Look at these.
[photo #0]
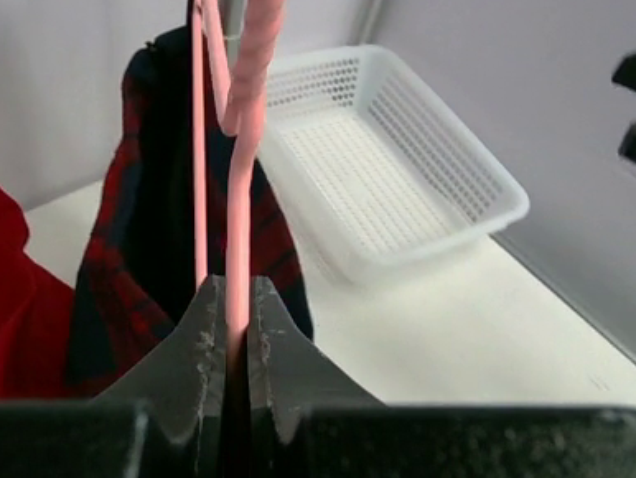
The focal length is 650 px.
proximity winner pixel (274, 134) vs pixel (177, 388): pixel (177, 388)
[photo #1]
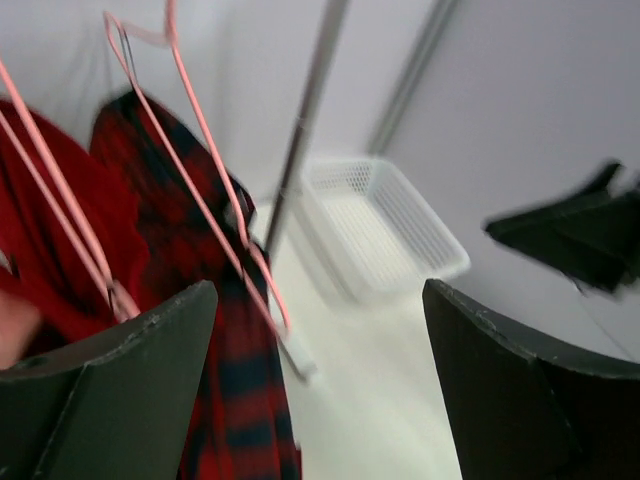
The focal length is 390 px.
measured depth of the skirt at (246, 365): 34.7 centimetres
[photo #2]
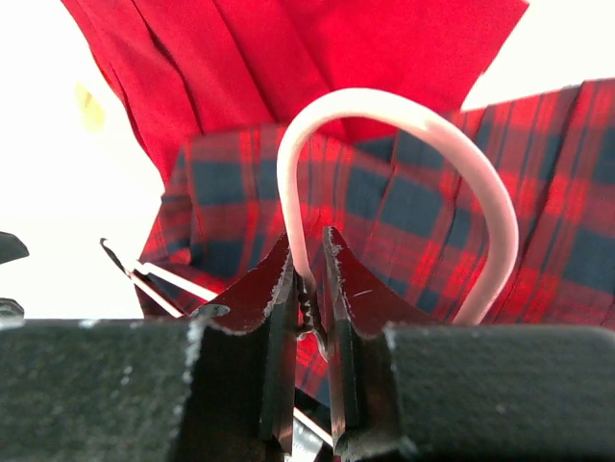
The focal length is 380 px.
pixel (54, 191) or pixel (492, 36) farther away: pixel (54, 191)
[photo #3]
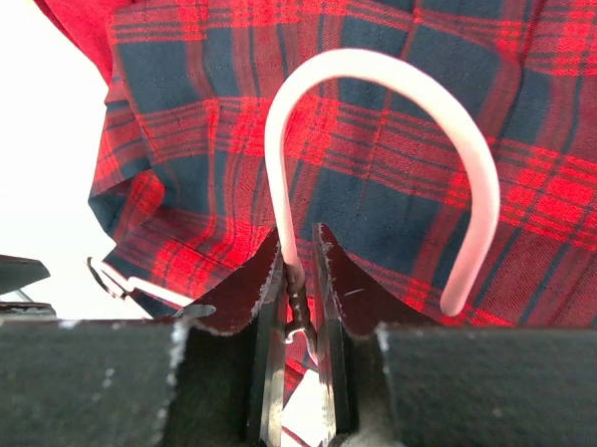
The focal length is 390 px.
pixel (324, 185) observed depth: 20.0 centimetres
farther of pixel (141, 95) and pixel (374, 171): pixel (141, 95)
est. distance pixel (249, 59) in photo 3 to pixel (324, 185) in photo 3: 8.2 centimetres
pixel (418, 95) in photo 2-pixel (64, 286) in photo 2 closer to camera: pixel (418, 95) in photo 2
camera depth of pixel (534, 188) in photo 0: 94.6 centimetres
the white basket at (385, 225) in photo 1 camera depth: 95.1 centimetres
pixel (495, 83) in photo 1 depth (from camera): 74.8 centimetres
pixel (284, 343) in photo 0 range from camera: 10.1 centimetres
